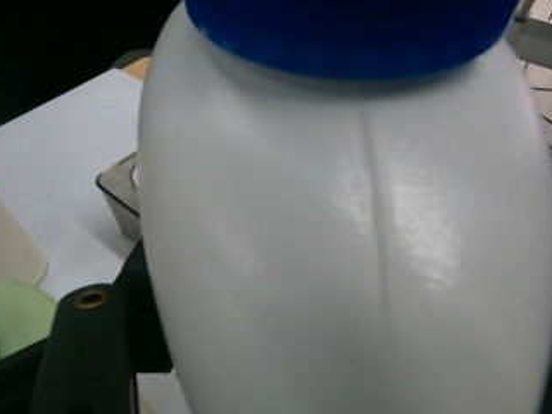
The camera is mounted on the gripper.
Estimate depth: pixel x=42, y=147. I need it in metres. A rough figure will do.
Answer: Approx. 0.46 m
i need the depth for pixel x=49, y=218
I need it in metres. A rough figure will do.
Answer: Approx. 0.39 m
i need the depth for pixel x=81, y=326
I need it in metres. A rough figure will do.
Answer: Approx. 0.07 m
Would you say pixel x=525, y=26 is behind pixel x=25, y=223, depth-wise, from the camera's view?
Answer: Yes
